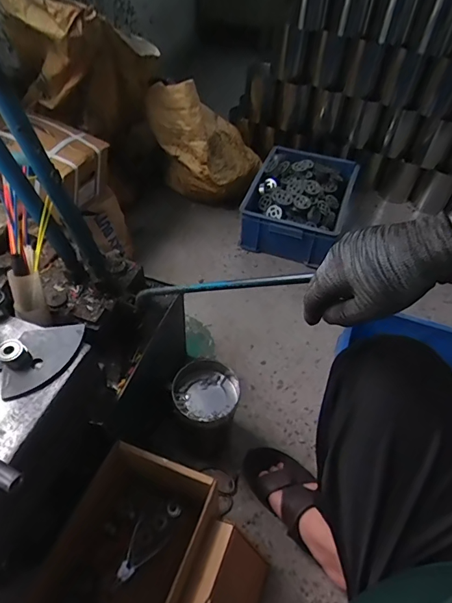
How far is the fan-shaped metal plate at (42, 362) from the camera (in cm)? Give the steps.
Edges: (1, 369), (85, 333)
Physical span ≈ 11.5 cm
Apparent span = √((85 − 1)² + (369 − 333)²) = 91 px
Focal length ≈ 420 px
Distance = focal length × physical span ÷ apparent span = 420 × 11.5 ÷ 91 = 53.1 cm
